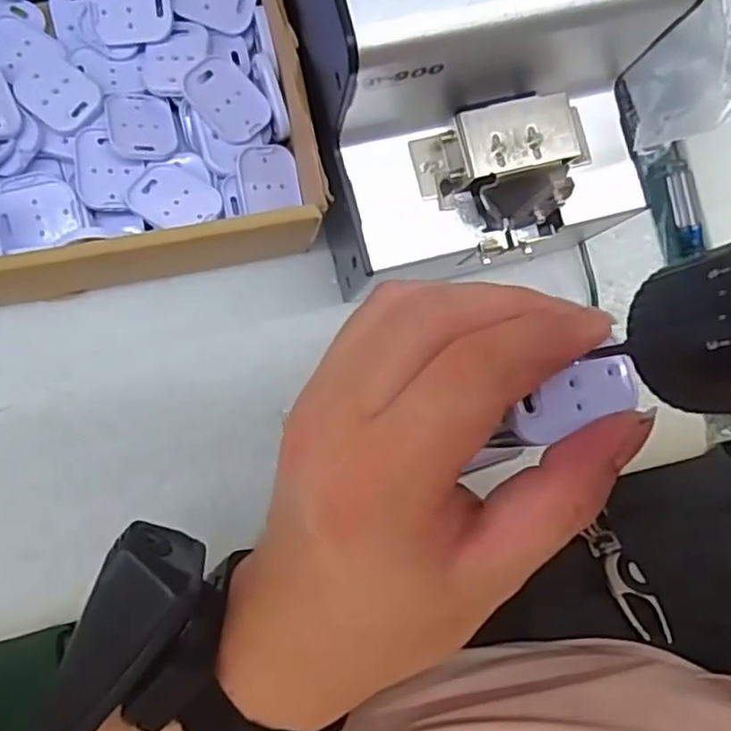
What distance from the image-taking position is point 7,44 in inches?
12.40

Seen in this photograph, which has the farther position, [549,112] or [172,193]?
[172,193]

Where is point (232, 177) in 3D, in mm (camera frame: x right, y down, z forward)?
(-61, -87, 310)

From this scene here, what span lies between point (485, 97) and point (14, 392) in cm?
24.6

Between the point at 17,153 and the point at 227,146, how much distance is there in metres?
0.095

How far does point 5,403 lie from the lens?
312 millimetres

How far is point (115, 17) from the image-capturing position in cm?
31.0

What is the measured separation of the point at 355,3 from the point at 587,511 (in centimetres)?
16.3

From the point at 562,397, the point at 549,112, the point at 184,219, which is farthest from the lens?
the point at 184,219

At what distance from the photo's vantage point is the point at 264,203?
315 mm

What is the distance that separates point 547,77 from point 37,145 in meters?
0.227

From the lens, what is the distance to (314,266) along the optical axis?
33.8 centimetres

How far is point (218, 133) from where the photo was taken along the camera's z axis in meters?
0.309

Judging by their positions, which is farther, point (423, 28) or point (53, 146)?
point (53, 146)

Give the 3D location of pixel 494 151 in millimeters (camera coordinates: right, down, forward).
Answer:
(48, -80, 254)

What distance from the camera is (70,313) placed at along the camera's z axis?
1.048 ft

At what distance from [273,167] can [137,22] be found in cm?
9.2

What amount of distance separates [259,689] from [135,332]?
7.01 inches

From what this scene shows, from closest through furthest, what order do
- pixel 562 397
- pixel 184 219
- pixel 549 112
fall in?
pixel 562 397 → pixel 549 112 → pixel 184 219

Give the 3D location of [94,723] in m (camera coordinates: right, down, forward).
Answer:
(-0.082, 0.108, 0.210)

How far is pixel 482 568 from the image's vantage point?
0.189 meters

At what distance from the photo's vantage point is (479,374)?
0.548ft

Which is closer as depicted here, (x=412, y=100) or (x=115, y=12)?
(x=412, y=100)
